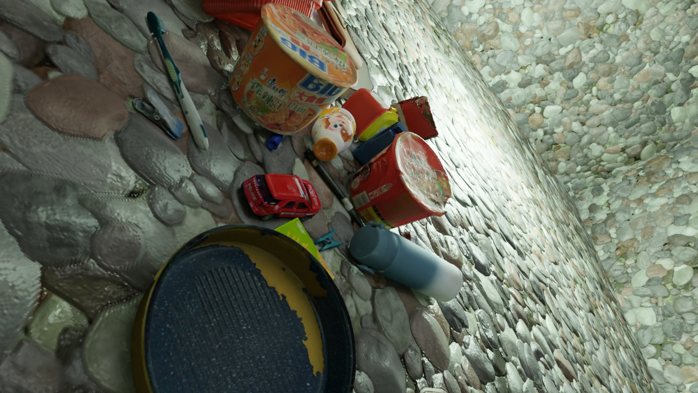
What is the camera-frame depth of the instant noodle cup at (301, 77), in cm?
66.3
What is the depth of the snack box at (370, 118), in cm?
91.3
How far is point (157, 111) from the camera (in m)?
0.502
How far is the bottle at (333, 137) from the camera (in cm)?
75.3
